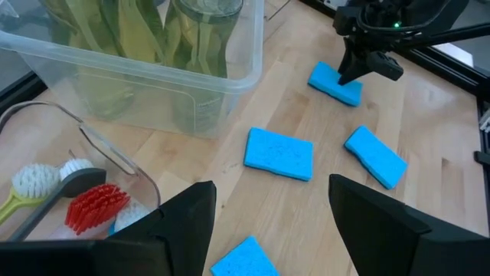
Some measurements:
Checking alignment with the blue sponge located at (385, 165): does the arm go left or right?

Right!

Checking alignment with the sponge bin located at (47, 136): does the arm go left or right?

Left!

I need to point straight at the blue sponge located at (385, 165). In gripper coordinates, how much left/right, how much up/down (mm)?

Go 222 mm to the right and 125 mm down.

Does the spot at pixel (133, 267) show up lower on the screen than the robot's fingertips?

Yes.

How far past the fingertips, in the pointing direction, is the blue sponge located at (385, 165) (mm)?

279 mm more.

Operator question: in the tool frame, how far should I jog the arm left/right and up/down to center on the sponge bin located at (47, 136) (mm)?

To line the gripper up with the sponge bin located at (47, 136) in its own frame, it should move 272 mm to the left and 50 mm down.

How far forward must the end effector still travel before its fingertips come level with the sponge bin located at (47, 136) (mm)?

I'd say 205 mm.

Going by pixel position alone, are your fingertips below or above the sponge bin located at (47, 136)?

In the picture, the fingertips are below the sponge bin located at (47, 136).

